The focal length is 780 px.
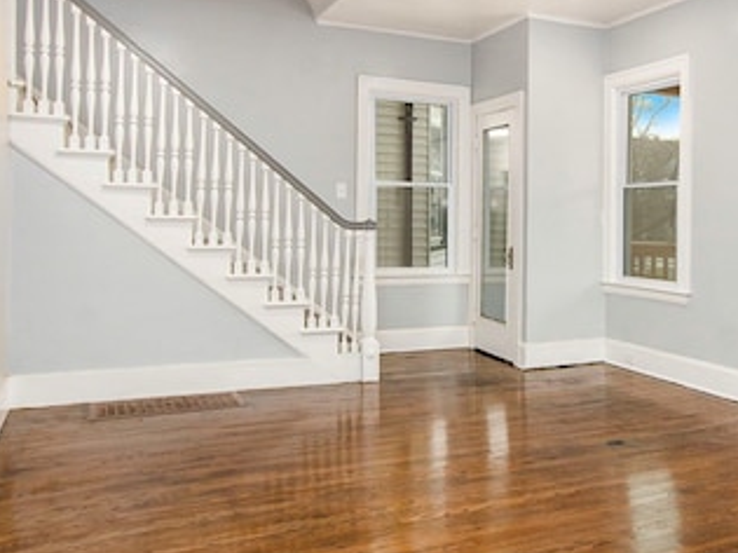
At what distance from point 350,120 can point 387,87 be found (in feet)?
1.39

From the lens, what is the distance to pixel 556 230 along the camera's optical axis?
18.9 ft

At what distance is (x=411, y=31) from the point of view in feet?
21.2

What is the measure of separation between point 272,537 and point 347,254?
2.95 m

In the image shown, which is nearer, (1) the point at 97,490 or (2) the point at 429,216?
(1) the point at 97,490

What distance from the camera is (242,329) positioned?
17.8 feet

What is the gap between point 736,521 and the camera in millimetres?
2819

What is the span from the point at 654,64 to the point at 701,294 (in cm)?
167

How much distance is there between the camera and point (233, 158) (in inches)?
222

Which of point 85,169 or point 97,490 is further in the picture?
point 85,169

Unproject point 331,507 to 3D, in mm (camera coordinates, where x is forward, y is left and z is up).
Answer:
(3223, 125, -895)

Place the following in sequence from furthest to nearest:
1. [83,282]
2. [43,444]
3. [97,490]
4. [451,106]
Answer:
[451,106], [83,282], [43,444], [97,490]

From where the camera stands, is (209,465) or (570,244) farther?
(570,244)

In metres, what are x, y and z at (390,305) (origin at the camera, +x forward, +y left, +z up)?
(6.66, -0.20, -0.23)

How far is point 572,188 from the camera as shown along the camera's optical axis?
19.0 ft

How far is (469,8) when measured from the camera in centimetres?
565

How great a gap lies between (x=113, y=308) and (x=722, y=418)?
3.71 meters

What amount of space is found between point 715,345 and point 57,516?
3.71 metres

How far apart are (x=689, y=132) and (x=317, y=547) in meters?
3.63

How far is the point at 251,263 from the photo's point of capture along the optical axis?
5391 millimetres

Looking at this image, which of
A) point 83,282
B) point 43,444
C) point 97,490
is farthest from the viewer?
point 83,282

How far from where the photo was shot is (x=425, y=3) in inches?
221

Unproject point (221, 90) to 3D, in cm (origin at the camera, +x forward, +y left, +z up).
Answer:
(618, 109, 143)
